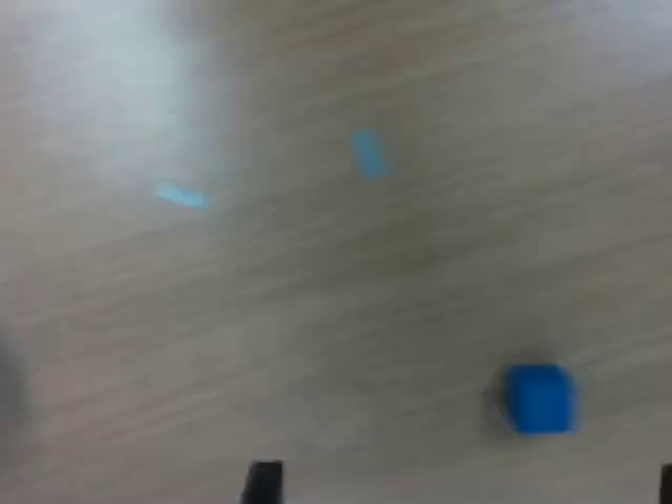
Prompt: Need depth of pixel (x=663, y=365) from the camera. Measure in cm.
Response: 32.9 cm

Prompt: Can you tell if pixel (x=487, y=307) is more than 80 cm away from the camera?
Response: No

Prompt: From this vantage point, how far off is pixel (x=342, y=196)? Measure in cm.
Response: 31.6 cm

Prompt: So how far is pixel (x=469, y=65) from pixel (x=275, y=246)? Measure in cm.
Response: 12.8 cm

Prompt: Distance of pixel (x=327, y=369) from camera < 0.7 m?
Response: Yes

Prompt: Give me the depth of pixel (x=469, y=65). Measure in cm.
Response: 30.7 cm

